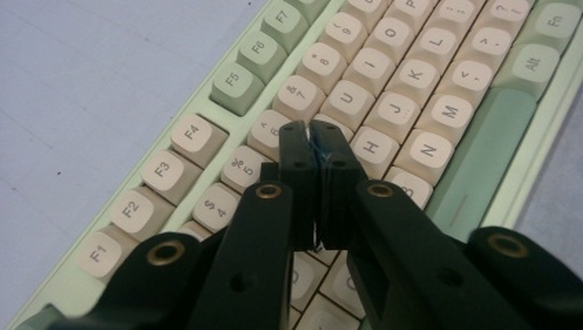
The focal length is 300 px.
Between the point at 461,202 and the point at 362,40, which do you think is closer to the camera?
the point at 461,202

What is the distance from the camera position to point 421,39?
129 mm

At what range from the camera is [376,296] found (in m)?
0.069

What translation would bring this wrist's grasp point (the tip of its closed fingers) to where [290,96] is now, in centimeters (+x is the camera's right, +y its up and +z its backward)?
(-0.5, 2.4, -1.6)

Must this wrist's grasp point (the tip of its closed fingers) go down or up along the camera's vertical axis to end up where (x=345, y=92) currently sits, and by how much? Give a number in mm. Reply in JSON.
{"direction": "up", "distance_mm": 26}

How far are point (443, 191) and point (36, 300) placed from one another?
0.162m

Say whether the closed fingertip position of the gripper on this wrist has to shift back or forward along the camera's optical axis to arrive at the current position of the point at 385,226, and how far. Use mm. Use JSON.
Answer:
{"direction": "back", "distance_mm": 43}

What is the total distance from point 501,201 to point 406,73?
62 mm

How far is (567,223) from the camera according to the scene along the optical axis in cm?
12.3

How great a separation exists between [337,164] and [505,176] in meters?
0.075

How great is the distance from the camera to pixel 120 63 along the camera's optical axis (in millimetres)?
194

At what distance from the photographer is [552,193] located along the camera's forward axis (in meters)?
0.128

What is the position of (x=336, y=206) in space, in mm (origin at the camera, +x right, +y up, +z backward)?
(12, -12, -84)

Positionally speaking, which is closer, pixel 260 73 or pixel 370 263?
pixel 370 263

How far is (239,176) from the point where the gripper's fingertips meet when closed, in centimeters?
2.8

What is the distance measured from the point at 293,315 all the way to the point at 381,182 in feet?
0.188

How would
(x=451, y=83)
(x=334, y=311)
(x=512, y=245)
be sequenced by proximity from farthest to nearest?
1. (x=451, y=83)
2. (x=334, y=311)
3. (x=512, y=245)

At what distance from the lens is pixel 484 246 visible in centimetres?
6.2

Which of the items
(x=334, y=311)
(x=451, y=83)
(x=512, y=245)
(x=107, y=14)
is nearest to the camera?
(x=512, y=245)

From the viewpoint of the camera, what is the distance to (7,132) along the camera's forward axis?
0.189 m

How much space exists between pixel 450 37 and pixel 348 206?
0.095 metres

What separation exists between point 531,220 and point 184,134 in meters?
0.150

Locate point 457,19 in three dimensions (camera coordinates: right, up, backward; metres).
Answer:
(0.072, 0.064, -0.129)

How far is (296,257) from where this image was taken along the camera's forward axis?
0.105 metres

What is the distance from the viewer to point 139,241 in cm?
11.5

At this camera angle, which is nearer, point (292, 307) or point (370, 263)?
point (370, 263)

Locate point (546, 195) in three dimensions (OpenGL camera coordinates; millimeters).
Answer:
(110, -13, -128)
